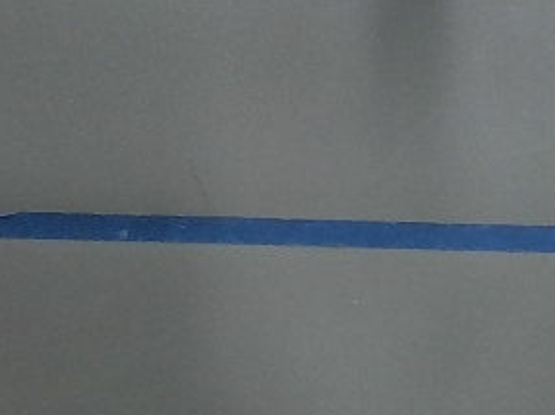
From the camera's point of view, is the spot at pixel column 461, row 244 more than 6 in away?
Yes.
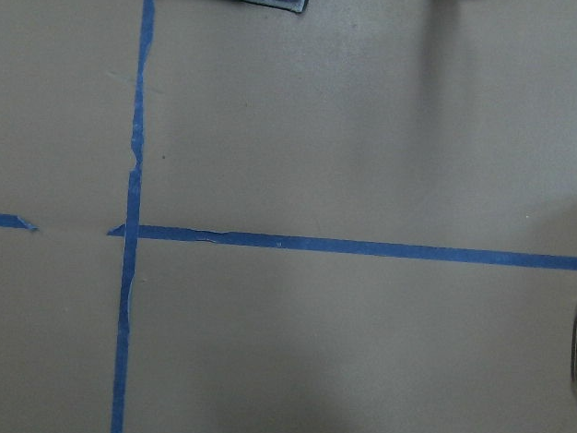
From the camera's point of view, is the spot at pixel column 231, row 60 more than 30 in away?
No.
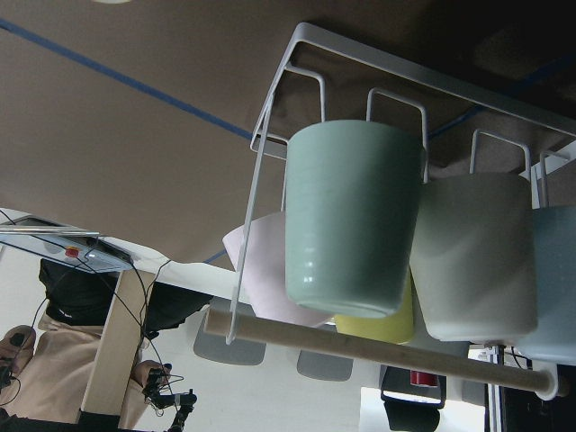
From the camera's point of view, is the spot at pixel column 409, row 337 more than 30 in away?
No.
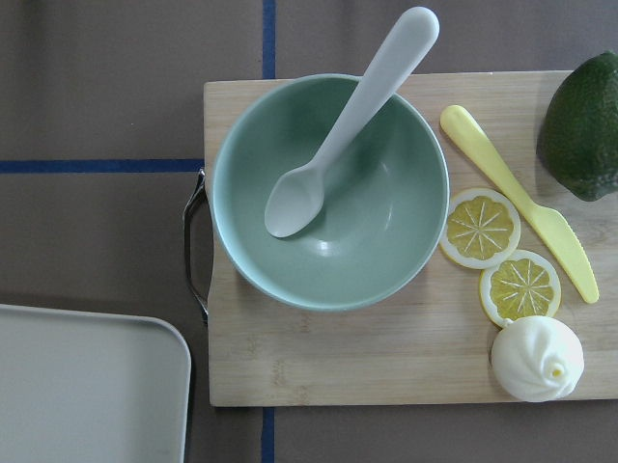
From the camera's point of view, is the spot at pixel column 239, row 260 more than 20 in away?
No.
